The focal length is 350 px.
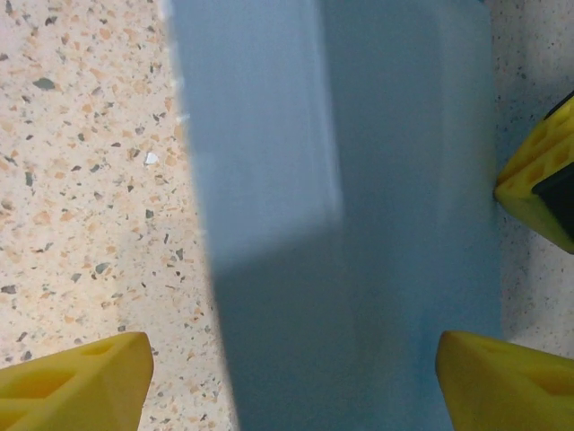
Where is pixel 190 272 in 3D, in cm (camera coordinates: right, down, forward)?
(-3.6, 2.0, 12.9)

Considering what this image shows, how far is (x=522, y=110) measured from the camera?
0.224 metres

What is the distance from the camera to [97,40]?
0.358ft

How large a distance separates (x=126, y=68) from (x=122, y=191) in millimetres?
40

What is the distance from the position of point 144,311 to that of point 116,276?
16 millimetres

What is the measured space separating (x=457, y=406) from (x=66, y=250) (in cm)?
11.9

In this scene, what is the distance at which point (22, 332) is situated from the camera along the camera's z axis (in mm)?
106

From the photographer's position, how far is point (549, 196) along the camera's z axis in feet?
0.416

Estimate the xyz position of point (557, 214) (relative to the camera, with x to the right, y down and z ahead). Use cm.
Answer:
(10.1, -0.2, 13.0)

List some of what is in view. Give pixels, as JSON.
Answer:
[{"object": "box panel", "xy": [359, 225]}]

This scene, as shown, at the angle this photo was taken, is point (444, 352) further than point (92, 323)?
No

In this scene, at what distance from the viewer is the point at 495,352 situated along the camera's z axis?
7.5cm

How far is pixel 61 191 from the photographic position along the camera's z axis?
0.108 meters

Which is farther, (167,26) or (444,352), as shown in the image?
(167,26)

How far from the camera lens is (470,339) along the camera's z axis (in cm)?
8.2

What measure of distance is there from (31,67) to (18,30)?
10 millimetres

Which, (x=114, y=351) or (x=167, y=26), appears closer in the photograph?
(x=114, y=351)

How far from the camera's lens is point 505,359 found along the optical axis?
0.072 meters
